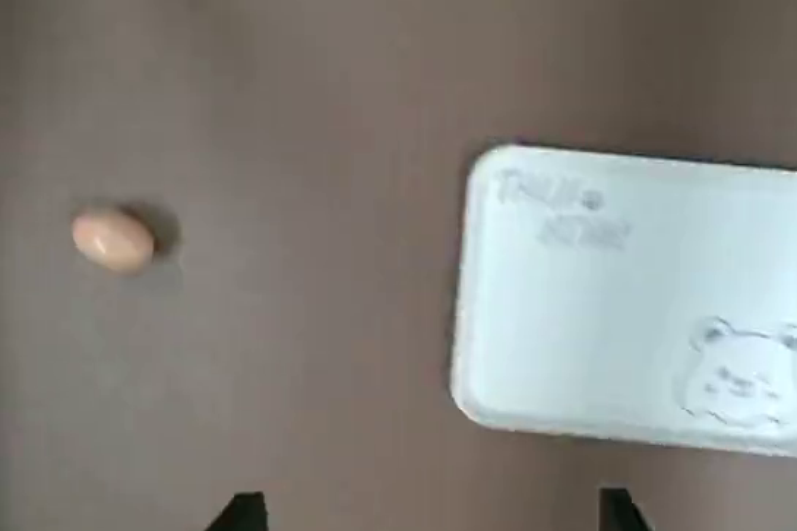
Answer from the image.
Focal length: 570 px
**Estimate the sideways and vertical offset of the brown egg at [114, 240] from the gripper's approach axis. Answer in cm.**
It's 26.2 cm left and 6.4 cm up.

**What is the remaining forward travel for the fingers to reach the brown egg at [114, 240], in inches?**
It's 11.0 in.

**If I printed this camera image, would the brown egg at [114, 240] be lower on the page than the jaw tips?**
No.

